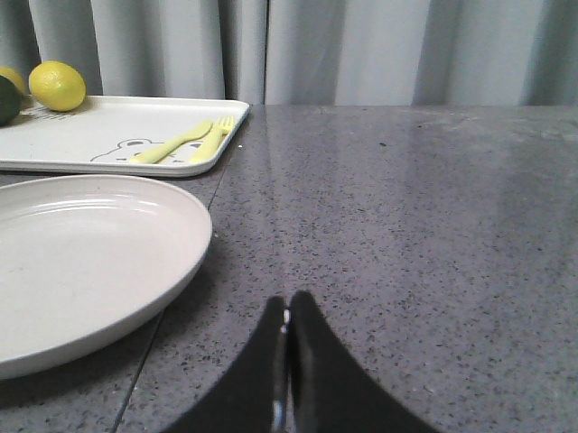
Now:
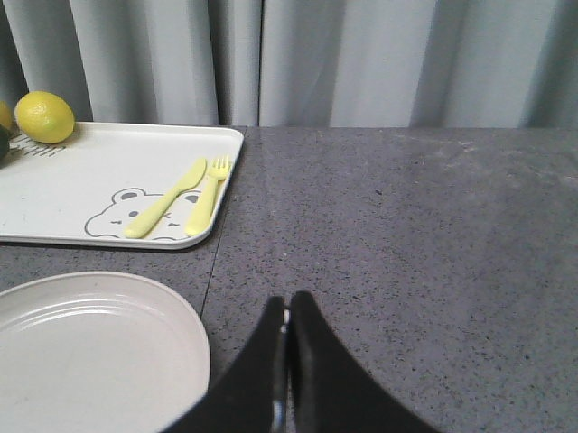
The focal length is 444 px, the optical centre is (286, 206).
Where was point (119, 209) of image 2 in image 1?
[125, 151]
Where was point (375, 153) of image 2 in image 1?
[378, 121]
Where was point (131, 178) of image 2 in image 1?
[137, 132]
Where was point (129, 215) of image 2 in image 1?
[135, 154]
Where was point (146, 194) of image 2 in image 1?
[152, 142]
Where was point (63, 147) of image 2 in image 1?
[73, 114]
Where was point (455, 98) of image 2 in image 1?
[456, 79]
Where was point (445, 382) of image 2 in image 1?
[455, 263]
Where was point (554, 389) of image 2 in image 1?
[571, 269]
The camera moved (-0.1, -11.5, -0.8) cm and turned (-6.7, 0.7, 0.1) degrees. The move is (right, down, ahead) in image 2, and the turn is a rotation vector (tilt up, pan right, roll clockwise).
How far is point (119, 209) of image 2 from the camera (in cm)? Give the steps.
In image 1: (125, 151)
Lens distortion: small
Corrected for the turn = (125, 151) rotated by (6.7, -0.7, -0.1) degrees = (115, 97)
Shift in y = 97 - 209 = -112 px
Pixels from centre = 97 - 206 = -109 px
Depth = (focal length · move down - pixels from centre · move ahead) / shift = (444 · (-11.5) - (-109) · (-0.8)) / (-112) = (-5106 - 87.2) / (-112) = -5193.2 / (-112) = 46.4 cm
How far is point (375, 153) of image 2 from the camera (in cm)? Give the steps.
In image 1: (378, 121)
Lens distortion: small
Corrected for the turn = (378, 121) rotated by (6.7, -0.7, -0.1) degrees = (375, 66)
Shift in y = 66 - 153 = -87 px
Pixels from centre = 66 - 206 = -140 px
Depth = (focal length · move down - pixels from centre · move ahead) / shift = (444 · (-11.5) - (-140) · (-0.8)) / (-87) = (-5106 - 112) / (-87) = -5218 / (-87) = 60.0 cm
